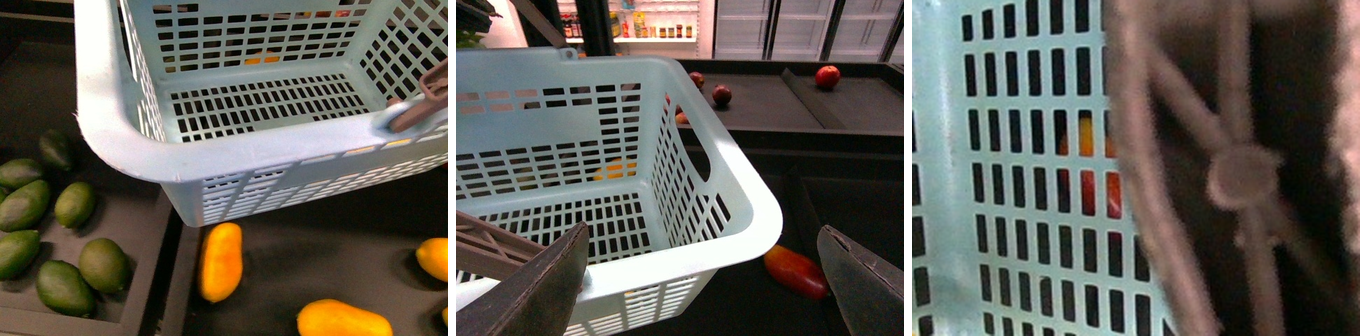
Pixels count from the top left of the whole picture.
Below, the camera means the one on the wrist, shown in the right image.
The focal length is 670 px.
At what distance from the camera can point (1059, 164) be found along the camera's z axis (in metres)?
0.300

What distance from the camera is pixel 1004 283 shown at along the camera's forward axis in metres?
0.341

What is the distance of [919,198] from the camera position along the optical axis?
0.345 m

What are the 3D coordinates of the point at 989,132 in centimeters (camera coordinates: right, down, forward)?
(-7.1, -1.7, 33.1)

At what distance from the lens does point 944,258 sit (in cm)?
35.4

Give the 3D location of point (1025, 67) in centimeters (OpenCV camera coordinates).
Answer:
(-4.9, -4.4, 30.7)

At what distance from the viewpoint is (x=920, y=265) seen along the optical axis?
1.140 ft

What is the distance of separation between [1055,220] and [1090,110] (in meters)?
0.056

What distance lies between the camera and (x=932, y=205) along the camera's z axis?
34.8 cm

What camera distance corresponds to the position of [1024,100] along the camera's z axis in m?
0.310

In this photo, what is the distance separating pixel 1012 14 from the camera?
1.034 ft
